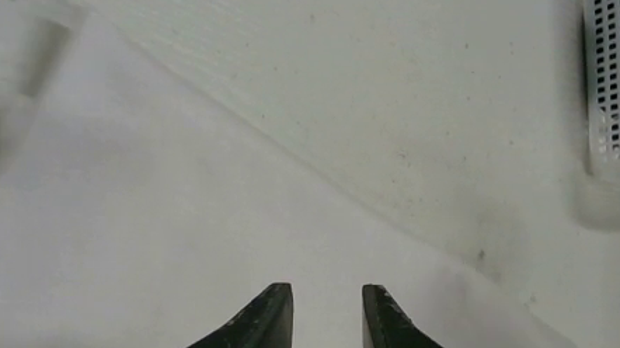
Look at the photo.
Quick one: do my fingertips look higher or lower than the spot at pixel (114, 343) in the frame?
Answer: higher
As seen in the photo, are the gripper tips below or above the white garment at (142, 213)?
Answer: below
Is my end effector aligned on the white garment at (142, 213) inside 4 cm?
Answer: no
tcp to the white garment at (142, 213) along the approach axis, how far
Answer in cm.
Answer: 6.8
